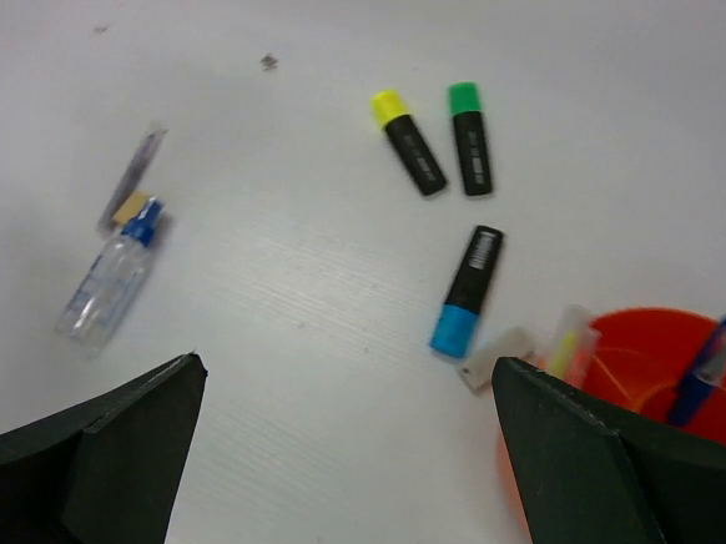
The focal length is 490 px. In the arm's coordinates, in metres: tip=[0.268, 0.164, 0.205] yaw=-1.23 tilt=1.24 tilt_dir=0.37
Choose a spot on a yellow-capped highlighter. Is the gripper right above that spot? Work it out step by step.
Yellow-capped highlighter: at (392, 112)
Where the gripper would land: (377, 437)
Offset right in the image ≈ 0.019 m
Offset up in the image ≈ 0.264 m
Image right, in the arm's axes = (cos(yaw), sin(yaw)) = (cos(-1.23), sin(-1.23)) = (0.334, -0.942)
Image up, in the arm's axes = (-sin(yaw), cos(yaw)) = (0.942, 0.334)
Move = offset right × image right + offset up × image up = 0.019 × (0.334, -0.942) + 0.264 × (0.942, 0.334) = (0.255, 0.070) m
Target = tip + move = (0.268, 0.164) + (0.255, 0.070) = (0.523, 0.234) m
Distance to move = √(0.255² + 0.070²) = 0.264 m
Lined up (within 0.02 m)? 0.264 ≥ 0.02, so no
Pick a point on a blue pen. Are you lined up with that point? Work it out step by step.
Blue pen: at (725, 348)
Where the gripper would land: (377, 437)
Offset right in the image ≈ 0.146 m
Offset up in the image ≈ 0.018 m
Image right, in the arm's axes = (cos(yaw), sin(yaw)) = (cos(-1.23), sin(-1.23)) = (0.334, -0.942)
Image up, in the arm's axes = (-sin(yaw), cos(yaw)) = (0.942, 0.334)
Move = offset right × image right + offset up × image up = 0.146 × (0.334, -0.942) + 0.018 × (0.942, 0.334) = (0.066, -0.132) m
Target = tip + move = (0.268, 0.164) + (0.066, -0.132) = (0.334, 0.032) m
Distance to move = √(0.066² + (-0.132)²) = 0.148 m
Lined up (within 0.02 m)? 0.148 ≥ 0.02, so no
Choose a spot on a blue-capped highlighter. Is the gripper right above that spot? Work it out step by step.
Blue-capped highlighter: at (464, 300)
Where the gripper would land: (377, 437)
Offset right in the image ≈ 0.065 m
Offset up in the image ≈ 0.094 m
Image right, in the arm's axes = (cos(yaw), sin(yaw)) = (cos(-1.23), sin(-1.23)) = (0.334, -0.942)
Image up, in the arm's axes = (-sin(yaw), cos(yaw)) = (0.942, 0.334)
Move = offset right × image right + offset up × image up = 0.065 × (0.334, -0.942) + 0.094 × (0.942, 0.334) = (0.110, -0.030) m
Target = tip + move = (0.268, 0.164) + (0.110, -0.030) = (0.378, 0.134) m
Distance to move = √(0.110² + (-0.030)²) = 0.114 m
Lined up (within 0.02 m)? 0.114 ≥ 0.02, so no
